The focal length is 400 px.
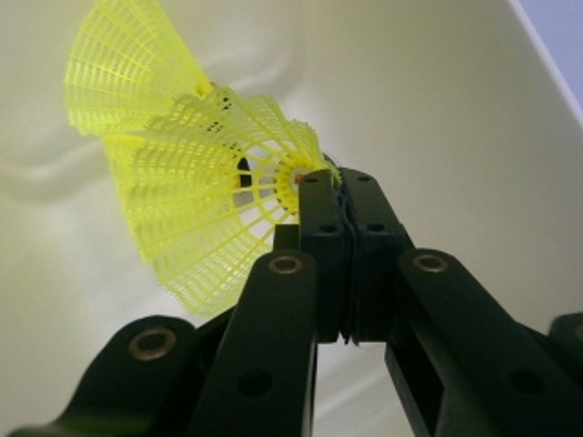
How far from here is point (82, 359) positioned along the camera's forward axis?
8.27 inches

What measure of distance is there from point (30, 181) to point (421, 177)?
22.1 centimetres

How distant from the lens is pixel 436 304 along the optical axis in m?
0.066

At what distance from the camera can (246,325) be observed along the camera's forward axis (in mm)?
64

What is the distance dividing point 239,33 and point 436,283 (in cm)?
20.3

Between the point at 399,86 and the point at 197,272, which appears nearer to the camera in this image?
the point at 197,272

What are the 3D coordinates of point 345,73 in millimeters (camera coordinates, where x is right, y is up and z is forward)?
(34, 91, 246)

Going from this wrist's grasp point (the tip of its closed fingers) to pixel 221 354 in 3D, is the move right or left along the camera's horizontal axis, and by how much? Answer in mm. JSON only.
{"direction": "left", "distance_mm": 19}

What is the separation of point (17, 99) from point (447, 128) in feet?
0.788

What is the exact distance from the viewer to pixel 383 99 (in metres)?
0.247

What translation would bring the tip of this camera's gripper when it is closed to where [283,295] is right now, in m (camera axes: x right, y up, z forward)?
(-0.010, -0.018, -0.036)

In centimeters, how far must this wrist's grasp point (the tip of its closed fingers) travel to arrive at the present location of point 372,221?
1.9

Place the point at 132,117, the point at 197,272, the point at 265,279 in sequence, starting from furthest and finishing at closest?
the point at 132,117
the point at 197,272
the point at 265,279

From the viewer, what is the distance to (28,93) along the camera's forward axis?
20.1 cm

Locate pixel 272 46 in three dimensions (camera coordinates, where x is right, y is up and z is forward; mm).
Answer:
(-11, 102, 235)

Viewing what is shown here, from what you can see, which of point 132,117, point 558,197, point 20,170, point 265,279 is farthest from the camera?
point 558,197

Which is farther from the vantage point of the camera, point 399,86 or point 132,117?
point 399,86

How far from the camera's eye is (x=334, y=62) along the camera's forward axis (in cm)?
24.5

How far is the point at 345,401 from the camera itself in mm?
215

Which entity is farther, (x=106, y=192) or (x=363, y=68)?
(x=363, y=68)

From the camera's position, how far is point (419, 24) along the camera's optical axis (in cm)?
25.8

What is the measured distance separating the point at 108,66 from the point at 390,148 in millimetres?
159

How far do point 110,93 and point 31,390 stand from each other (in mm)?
156

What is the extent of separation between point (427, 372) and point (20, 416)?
0.222 m

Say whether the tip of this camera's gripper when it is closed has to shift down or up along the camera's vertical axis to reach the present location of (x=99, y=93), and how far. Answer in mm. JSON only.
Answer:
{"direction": "up", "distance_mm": 54}

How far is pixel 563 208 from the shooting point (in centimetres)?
24.7

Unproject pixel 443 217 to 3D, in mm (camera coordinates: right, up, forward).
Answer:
(93, 0, 239)
